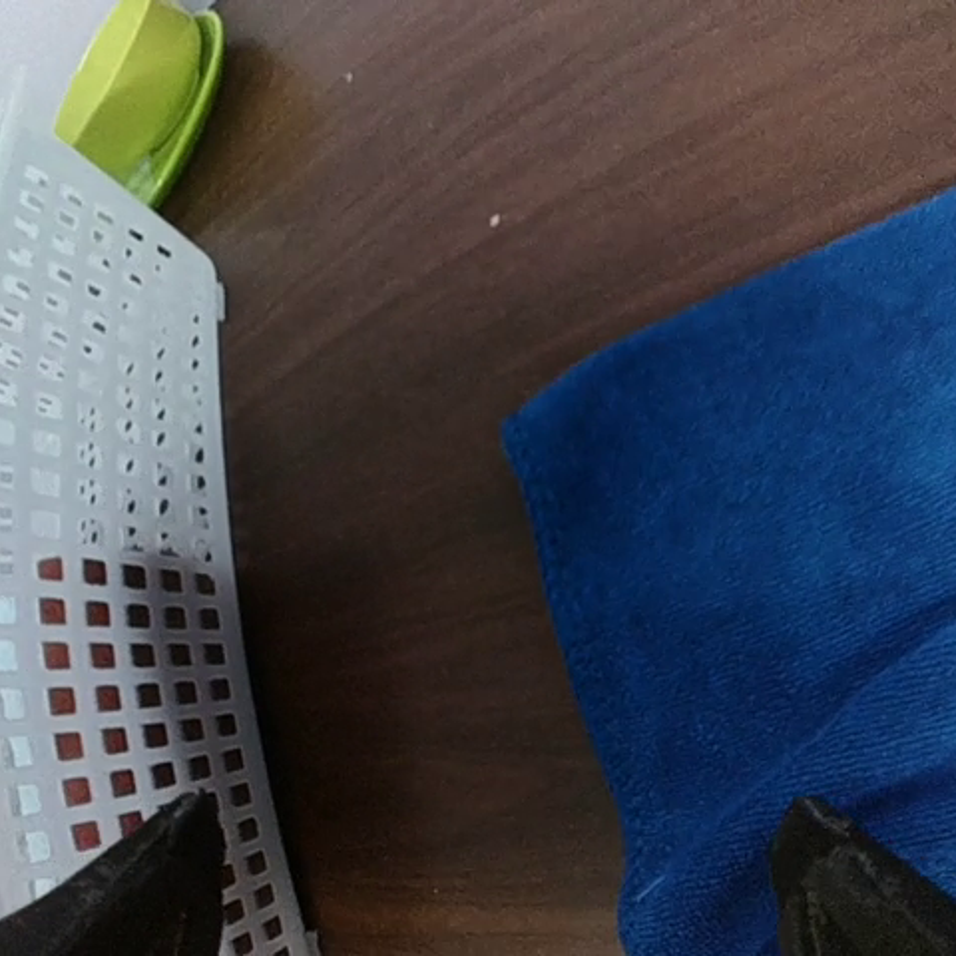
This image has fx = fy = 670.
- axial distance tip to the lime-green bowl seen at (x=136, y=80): 23.4 centimetres.
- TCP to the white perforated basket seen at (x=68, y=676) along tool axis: 3.8 centimetres.
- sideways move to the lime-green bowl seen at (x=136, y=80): Left by 16.8 centimetres.
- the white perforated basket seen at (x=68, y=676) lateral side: Left.
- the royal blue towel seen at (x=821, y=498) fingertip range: 8.2 centimetres.
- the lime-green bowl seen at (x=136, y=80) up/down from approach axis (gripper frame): Up by 16.4 centimetres.
